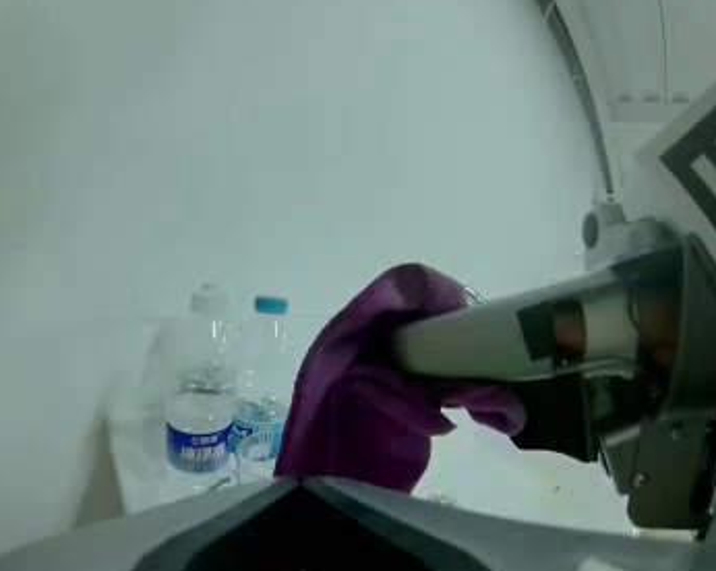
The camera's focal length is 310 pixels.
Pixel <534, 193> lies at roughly 127.6 cm from the camera.
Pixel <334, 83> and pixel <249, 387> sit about 48.7 cm from each other.
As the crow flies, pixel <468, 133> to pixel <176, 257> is 79.8 cm.
